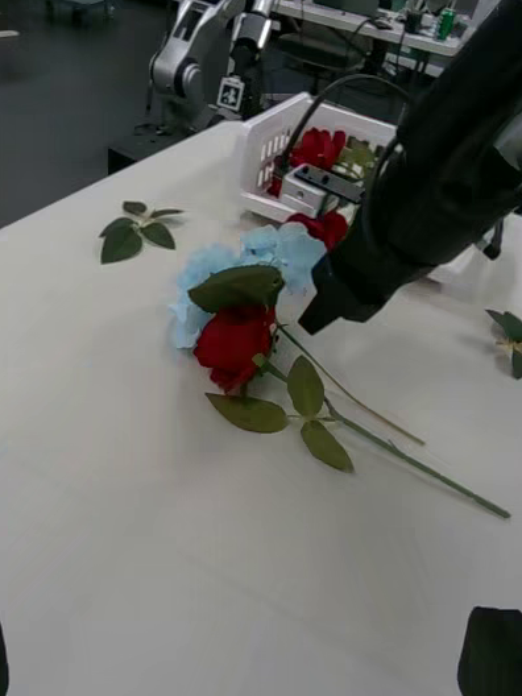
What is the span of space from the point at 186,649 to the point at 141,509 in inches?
4.13

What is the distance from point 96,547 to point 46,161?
266.0 centimetres

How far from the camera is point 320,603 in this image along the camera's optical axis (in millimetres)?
353

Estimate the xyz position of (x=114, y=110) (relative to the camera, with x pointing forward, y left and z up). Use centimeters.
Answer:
(327.0, 92.9, 150.5)

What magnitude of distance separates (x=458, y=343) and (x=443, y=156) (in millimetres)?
335

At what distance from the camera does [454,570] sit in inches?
15.50

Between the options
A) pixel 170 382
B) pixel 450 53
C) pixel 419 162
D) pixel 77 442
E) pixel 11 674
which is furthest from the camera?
pixel 450 53

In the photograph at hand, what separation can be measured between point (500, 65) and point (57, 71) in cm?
412.3

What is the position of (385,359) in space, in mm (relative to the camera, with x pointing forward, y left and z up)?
(575, -136, -13)

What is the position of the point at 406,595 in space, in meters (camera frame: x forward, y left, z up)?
(0.370, -0.105, -0.179)

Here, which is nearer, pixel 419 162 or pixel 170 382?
pixel 419 162

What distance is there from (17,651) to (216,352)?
0.883 ft

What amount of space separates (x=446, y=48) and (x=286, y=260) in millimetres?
2394

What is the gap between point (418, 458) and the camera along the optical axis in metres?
0.47

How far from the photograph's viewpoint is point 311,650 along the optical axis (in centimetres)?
32.9

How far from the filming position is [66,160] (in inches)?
103.73

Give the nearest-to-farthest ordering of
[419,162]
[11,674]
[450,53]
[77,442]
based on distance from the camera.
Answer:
[11,674]
[419,162]
[77,442]
[450,53]

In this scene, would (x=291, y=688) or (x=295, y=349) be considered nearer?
(x=291, y=688)

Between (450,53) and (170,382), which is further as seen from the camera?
(450,53)

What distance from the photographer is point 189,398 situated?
475 millimetres

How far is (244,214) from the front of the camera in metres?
0.78

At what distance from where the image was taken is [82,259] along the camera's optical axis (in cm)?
61.3

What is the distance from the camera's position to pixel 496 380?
0.58 m
